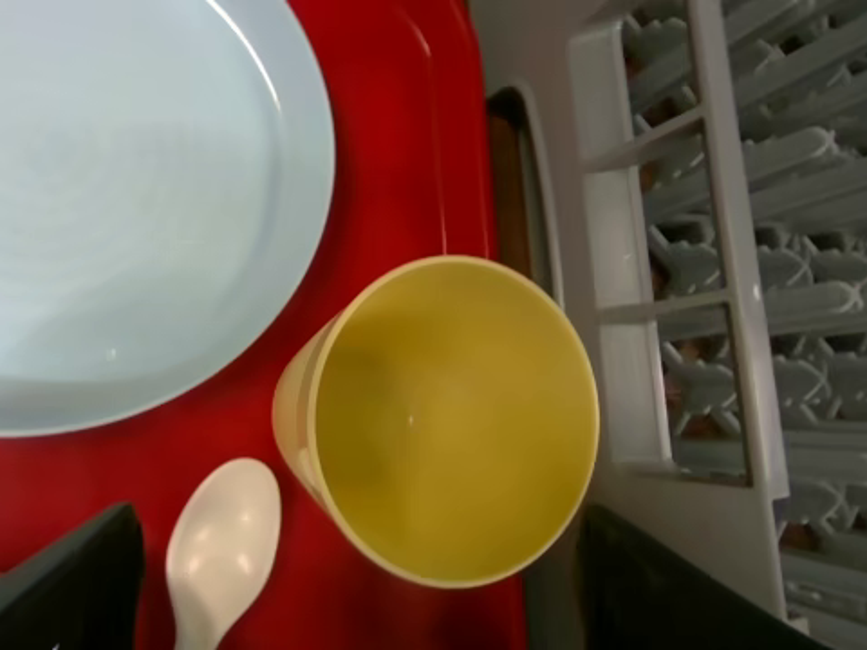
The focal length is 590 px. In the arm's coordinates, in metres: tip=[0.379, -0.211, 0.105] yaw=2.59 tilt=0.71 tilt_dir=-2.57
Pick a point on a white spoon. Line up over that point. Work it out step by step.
White spoon: at (224, 538)
Spot straight below the gripper: (312, 511)
Error right in the picture ≈ -0.008 m
Error up in the picture ≈ -0.018 m
Picture right, in the arm's axes = (cos(yaw), sin(yaw)) = (cos(2.59), sin(2.59)) = (-0.852, 0.524)
Picture up, in the arm's axes = (-sin(yaw), cos(yaw)) = (-0.524, -0.852)
Move = error right * picture right + error up * picture up = -0.008 * (-0.852, 0.524) + (-0.018) * (-0.524, -0.852) = (0.016, 0.011) m
Goal = tip + move = (0.379, -0.211) + (0.016, 0.011) = (0.395, -0.200) m
Distance to move = sqrt(0.016^2 + 0.011^2) = 0.019 m
Lined up to begin with (within 0.02 m)? 0.019 < 0.02, so yes
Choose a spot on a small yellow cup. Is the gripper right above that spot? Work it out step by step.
Small yellow cup: at (438, 412)
Spot straight below the gripper: (312, 511)
Error right in the picture ≈ 0.058 m
Error up in the picture ≈ 0.023 m
Picture right, in the arm's axes = (cos(yaw), sin(yaw)) = (cos(2.59), sin(2.59)) = (-0.852, 0.524)
Picture up, in the arm's axes = (-sin(yaw), cos(yaw)) = (-0.524, -0.852)
Move = error right * picture right + error up * picture up = 0.058 * (-0.852, 0.524) + 0.023 * (-0.524, -0.852) = (-0.061, 0.011) m
Goal = tip + move = (0.379, -0.211) + (-0.061, 0.011) = (0.318, -0.200) m
Distance to move = sqrt((-0.061)^2 + 0.011^2) = 0.062 m
Lined up (within 0.02 m)? 0.062 >= 0.02, so no
